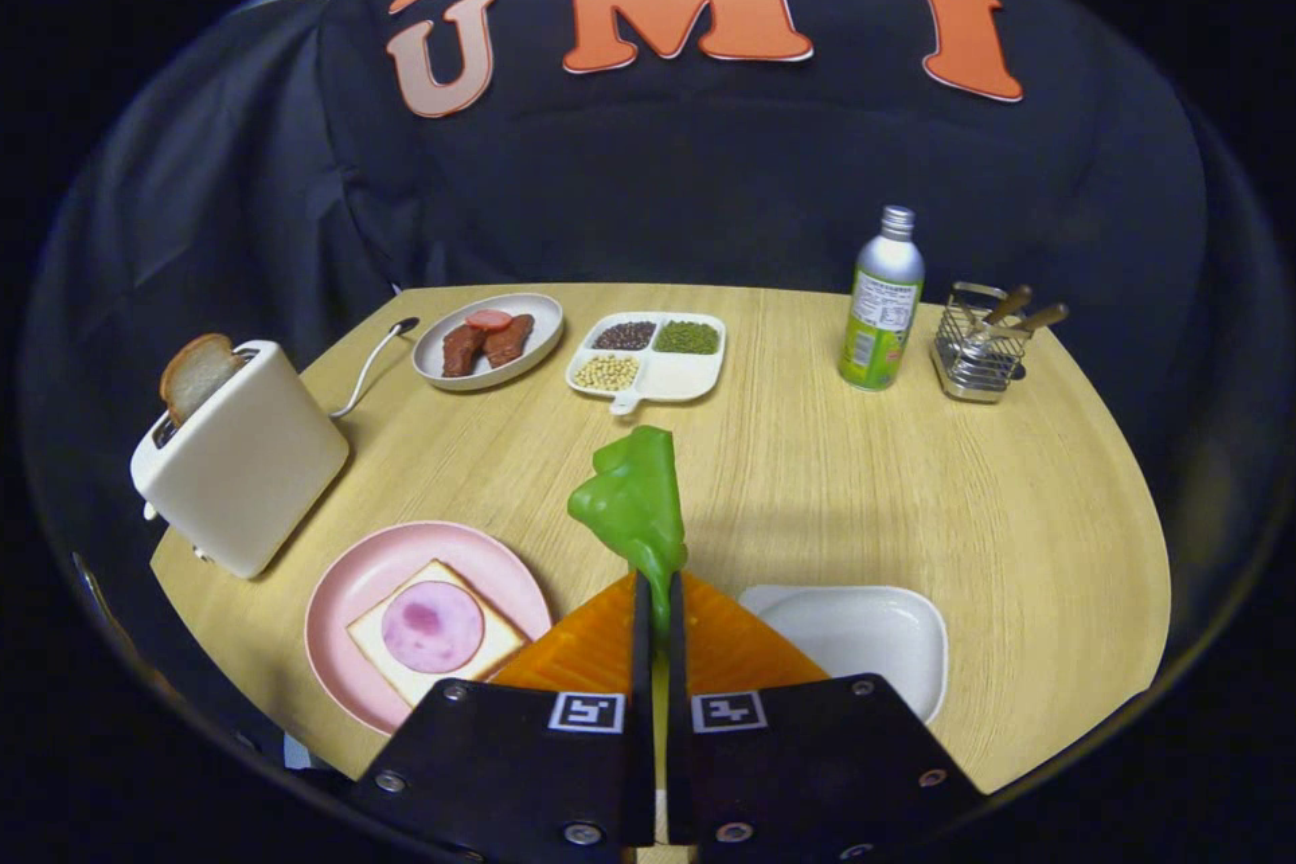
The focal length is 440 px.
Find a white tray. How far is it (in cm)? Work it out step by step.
Location: (676, 375)
Opposite edges: (567, 366), (723, 359)
Size in the image = √((723 − 567)² + (366 − 359)²) = 156 px
Real size ≈ 16.6 cm
Distance from the camera = focal length × real size / size in the image = 440 × 16.6 / 156 = 46.8 cm
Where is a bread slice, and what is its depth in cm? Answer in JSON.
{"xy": [503, 640], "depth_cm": 21.5}
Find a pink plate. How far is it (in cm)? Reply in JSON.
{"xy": [383, 559], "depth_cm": 26.4}
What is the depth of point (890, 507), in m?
0.297
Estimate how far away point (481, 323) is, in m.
0.527
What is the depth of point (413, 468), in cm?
37.7
